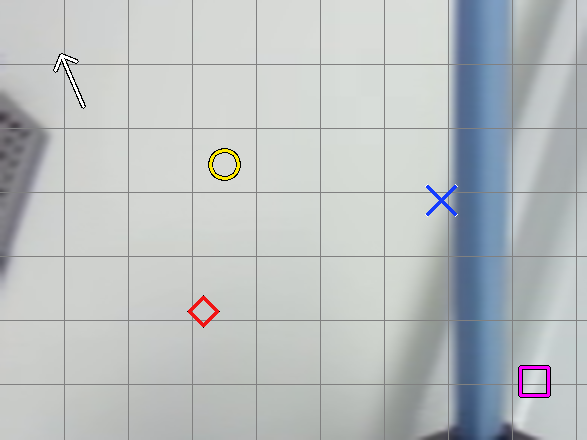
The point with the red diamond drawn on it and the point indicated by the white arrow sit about 180 millimeters from each other.
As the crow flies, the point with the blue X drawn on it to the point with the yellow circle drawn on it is 90 millimeters.
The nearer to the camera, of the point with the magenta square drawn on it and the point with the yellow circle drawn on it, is the point with the magenta square drawn on it.
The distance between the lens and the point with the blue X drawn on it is 235 millimeters.
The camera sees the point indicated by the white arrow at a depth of 347 millimeters.
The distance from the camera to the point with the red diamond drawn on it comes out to 251 millimeters.
